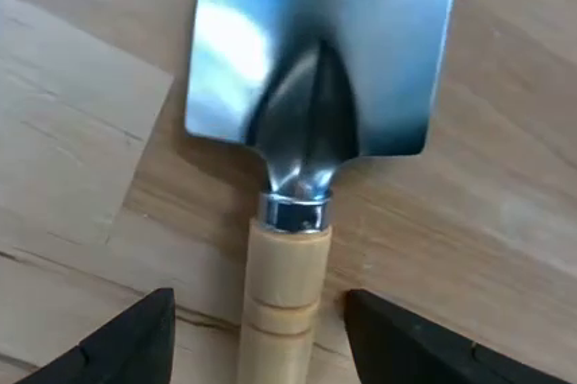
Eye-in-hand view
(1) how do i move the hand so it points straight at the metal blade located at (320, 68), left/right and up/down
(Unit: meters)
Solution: Right: 0.006 m, up: 0.055 m
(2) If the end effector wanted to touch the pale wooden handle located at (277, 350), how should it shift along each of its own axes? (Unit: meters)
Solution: Right: 0.000 m, down: 0.003 m, back: 0.016 m
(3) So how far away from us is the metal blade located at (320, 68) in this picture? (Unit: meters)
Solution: Roughly 0.078 m
